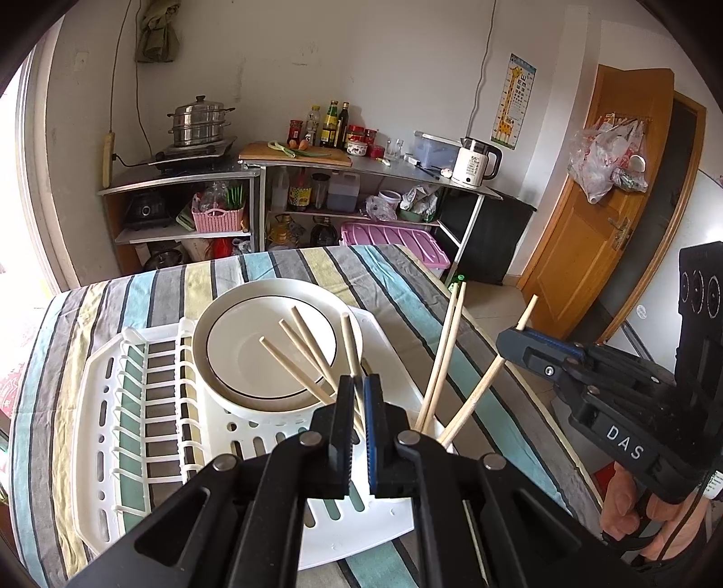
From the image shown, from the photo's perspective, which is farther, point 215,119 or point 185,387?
point 215,119

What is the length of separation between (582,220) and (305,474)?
1897mm

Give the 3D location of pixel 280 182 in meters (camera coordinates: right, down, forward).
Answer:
(-0.374, -0.626, 1.224)

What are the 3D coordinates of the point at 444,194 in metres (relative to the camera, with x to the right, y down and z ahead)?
(0.517, -0.686, 1.484)

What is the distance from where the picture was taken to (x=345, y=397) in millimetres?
103

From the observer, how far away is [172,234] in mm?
961

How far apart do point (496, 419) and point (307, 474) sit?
1.003 feet

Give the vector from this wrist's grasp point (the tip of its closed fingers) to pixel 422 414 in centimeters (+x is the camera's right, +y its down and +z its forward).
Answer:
(5.3, 4.9, 7.9)

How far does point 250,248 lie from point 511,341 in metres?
1.238

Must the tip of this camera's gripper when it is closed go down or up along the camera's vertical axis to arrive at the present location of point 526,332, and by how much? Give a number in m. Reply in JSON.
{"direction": "up", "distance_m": 0.022}

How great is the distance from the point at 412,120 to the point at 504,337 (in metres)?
1.544

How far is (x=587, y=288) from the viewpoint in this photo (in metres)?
1.116

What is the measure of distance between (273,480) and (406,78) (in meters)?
1.651

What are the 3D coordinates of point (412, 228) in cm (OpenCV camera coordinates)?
(32.7, -48.7, 156.7)

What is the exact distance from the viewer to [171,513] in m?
0.043

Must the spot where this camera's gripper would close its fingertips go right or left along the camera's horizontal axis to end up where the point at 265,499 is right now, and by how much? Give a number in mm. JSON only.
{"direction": "left", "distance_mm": 22}

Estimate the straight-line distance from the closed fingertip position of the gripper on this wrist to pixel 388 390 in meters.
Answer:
0.177

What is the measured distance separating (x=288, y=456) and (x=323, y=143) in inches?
57.58

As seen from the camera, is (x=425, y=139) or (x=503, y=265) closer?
(x=425, y=139)

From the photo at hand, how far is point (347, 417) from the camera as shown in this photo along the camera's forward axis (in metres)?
0.090

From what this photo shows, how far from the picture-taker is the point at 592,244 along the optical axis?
1.106 m

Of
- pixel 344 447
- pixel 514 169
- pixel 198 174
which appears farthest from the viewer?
pixel 514 169

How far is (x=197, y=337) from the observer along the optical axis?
8.51 inches

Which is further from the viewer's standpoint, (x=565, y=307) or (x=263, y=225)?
(x=565, y=307)

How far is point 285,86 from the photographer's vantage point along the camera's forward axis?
100.5 cm

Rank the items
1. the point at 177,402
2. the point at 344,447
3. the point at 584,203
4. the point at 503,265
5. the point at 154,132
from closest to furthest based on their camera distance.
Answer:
the point at 344,447 < the point at 177,402 < the point at 154,132 < the point at 584,203 < the point at 503,265

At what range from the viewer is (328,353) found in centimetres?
23.9
